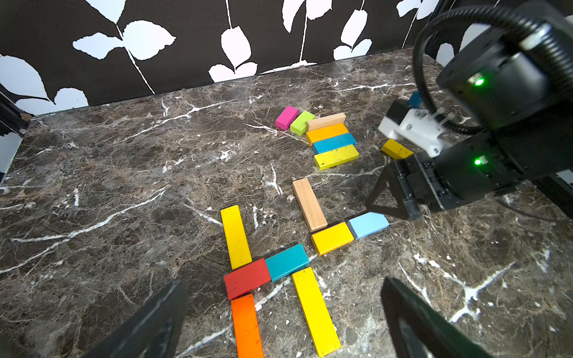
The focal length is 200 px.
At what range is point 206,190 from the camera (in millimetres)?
366

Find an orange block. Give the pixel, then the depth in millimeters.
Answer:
(247, 325), 249 millimeters

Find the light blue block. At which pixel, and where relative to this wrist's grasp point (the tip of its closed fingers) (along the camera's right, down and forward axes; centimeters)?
(369,224), offset (14.1, 2.7, 22.9)

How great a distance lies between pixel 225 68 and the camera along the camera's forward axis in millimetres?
565

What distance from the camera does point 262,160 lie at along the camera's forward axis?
407 millimetres

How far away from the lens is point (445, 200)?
0.692 feet

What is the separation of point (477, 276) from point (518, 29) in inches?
12.62

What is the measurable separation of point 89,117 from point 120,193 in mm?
238

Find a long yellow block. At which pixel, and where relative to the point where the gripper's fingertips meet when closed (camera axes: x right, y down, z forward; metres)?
(235, 236), offset (-0.071, 0.040, 0.213)

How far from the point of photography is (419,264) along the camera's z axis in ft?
1.00

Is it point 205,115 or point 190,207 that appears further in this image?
point 205,115

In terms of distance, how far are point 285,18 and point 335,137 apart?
34.2 centimetres

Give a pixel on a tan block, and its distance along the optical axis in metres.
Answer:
(308,202), 0.343 metres

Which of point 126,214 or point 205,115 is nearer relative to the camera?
point 126,214

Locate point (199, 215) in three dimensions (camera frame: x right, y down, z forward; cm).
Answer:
(-13.8, 6.7, 33.9)

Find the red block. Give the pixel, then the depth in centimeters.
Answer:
(247, 277), 27.7 centimeters

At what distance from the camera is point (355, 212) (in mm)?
350

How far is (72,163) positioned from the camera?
390mm

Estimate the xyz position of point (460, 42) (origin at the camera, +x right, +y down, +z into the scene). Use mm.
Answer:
(564, -386, 631)

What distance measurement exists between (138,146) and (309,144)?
358mm

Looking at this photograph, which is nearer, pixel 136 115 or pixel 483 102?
pixel 483 102

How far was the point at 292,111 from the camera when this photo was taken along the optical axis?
470 mm
